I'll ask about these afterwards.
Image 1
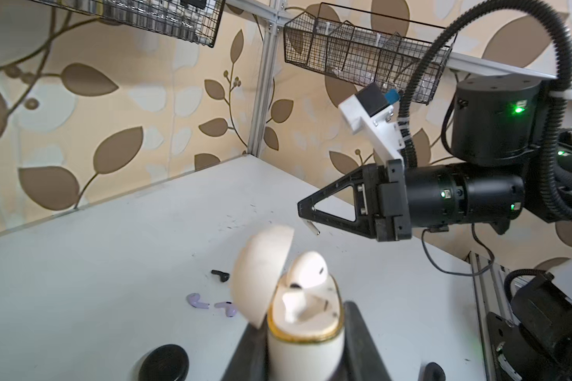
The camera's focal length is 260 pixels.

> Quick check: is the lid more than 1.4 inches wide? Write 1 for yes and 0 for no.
0
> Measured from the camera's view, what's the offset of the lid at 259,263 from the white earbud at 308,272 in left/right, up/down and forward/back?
left by 0.6 inches, up by 0.2 inches, back by 0.3 inches
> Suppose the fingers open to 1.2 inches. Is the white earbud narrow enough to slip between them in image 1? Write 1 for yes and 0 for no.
1
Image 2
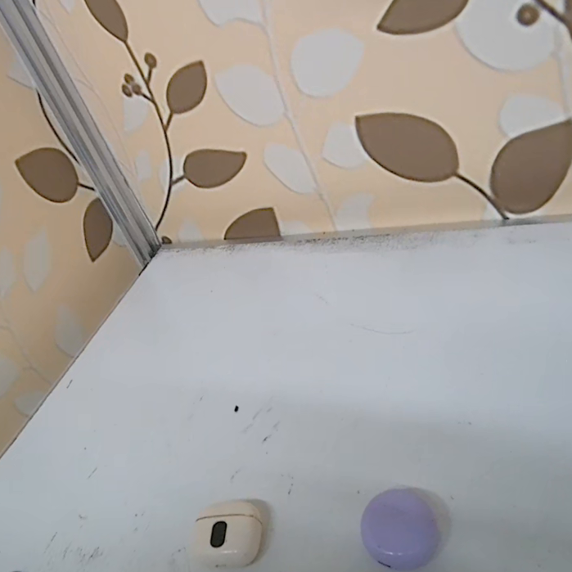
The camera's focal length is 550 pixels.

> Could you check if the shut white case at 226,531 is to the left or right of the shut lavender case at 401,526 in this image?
left
